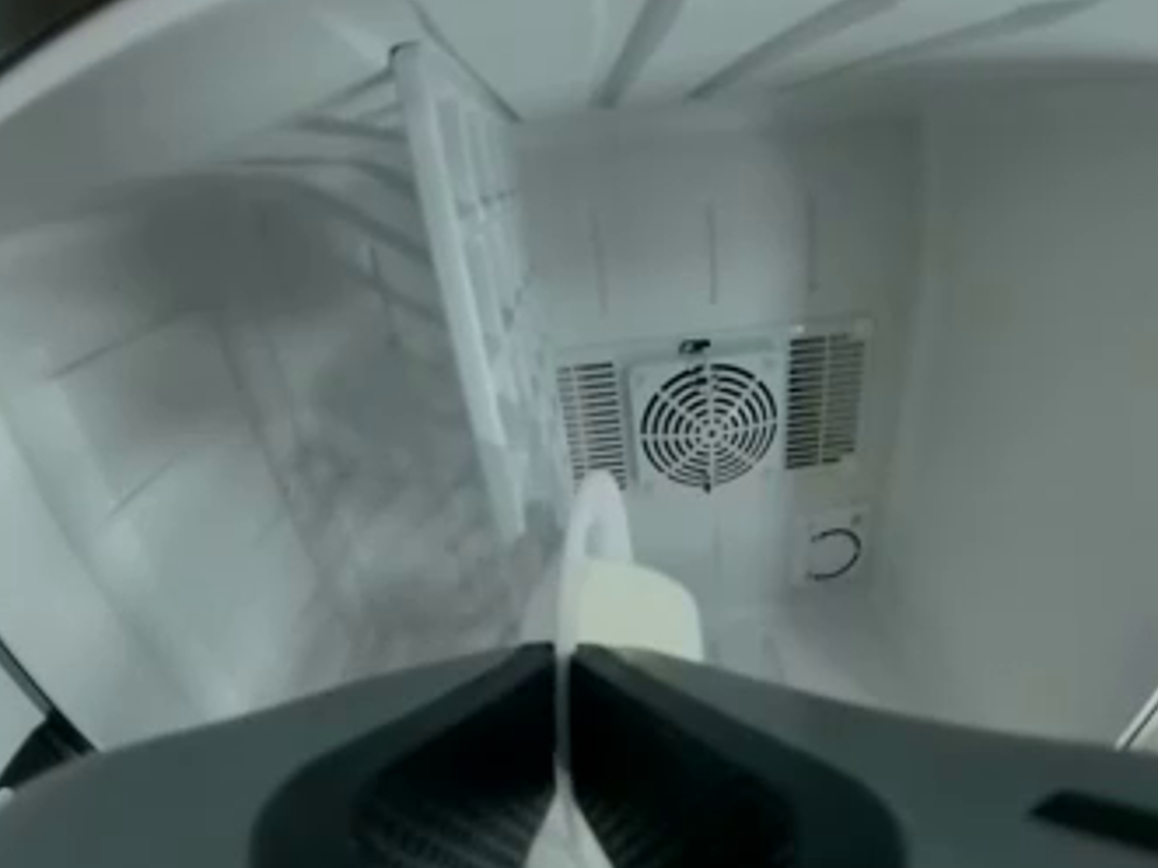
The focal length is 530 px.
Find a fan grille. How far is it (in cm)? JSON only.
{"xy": [715, 421], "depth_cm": 29.1}
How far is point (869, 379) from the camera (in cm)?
29.2
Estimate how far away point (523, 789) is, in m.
0.093
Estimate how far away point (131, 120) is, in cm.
7.5
